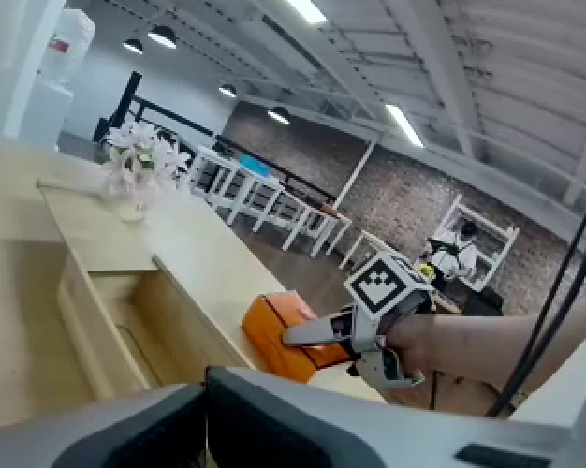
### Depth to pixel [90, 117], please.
About 3.90m

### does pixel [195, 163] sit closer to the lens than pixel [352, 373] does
No

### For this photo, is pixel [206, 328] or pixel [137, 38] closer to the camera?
Pixel [206, 328]

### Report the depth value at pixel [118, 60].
About 3.89m

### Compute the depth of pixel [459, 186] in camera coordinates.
About 4.52m

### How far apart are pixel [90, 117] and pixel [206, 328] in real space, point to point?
About 5.42m

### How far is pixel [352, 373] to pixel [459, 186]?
About 4.97m

